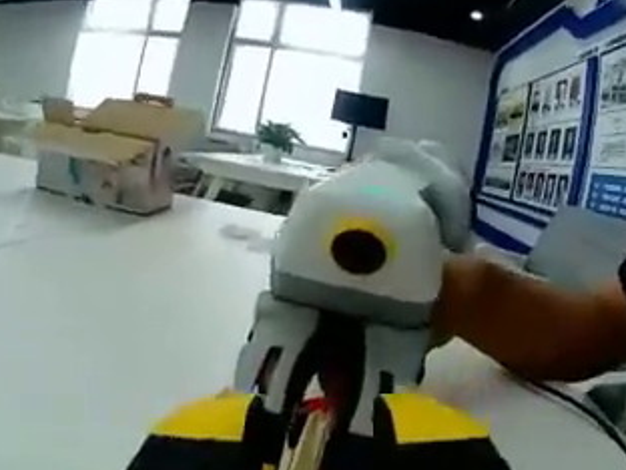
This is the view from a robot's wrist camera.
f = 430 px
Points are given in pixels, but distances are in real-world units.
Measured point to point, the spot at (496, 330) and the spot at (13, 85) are six hundred sixty-two centimetres apart.
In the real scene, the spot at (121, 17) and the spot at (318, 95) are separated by two hundred ninety-four centimetres, point to point.
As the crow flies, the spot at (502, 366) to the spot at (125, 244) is forty-five centimetres.
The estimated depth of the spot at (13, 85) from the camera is four hundred seventy centimetres.
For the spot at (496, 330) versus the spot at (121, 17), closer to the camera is the spot at (496, 330).
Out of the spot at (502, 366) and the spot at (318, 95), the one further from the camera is the spot at (318, 95).
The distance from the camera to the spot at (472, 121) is four hundred sixty-seven centimetres.
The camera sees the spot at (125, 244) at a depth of forty-nine centimetres.
